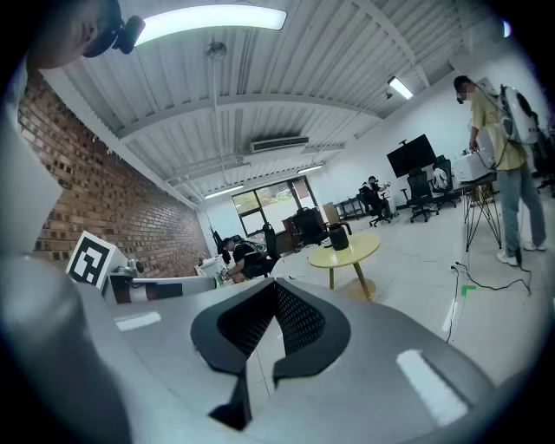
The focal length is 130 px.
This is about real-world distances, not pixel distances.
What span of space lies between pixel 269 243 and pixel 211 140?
2.236 meters

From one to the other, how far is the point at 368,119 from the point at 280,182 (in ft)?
11.951

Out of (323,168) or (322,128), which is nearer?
(322,128)

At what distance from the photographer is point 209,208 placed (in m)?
4.427

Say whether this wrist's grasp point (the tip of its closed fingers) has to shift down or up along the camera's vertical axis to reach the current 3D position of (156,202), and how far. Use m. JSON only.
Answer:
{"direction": "up", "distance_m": 0.332}

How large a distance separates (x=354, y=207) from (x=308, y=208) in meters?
2.922

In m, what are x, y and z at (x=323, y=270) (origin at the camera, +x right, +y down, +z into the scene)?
(0.824, 0.921, 2.189)

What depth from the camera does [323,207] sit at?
526.5 cm

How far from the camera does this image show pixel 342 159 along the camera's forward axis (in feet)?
15.228

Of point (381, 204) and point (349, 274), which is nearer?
point (349, 274)

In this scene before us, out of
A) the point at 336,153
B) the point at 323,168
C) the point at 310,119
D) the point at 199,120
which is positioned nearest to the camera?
the point at 199,120

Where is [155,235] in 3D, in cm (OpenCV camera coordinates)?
(-174.5, 23.9, 147.4)

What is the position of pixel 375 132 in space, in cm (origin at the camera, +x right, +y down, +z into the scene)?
(309.5, -271.8, 307.1)

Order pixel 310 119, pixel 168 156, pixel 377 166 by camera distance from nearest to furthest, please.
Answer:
pixel 168 156, pixel 310 119, pixel 377 166

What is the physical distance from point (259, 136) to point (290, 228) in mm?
2760

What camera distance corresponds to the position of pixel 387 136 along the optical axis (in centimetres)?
280.8

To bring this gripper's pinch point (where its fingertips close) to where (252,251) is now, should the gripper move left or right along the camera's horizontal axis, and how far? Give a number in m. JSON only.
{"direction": "left", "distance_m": 0.396}

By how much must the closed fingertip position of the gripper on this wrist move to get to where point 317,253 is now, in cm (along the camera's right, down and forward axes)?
(36.0, 24.9, 98.0)

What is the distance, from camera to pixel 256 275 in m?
2.028

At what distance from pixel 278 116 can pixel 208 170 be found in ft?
6.683

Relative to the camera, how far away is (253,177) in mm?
4669

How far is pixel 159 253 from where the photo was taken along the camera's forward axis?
142.3 centimetres

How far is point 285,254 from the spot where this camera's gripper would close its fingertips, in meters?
4.116

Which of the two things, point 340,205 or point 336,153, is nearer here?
point 336,153

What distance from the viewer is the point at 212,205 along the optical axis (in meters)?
4.479

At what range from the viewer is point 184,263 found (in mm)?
2097

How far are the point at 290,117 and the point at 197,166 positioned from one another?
2.182 m
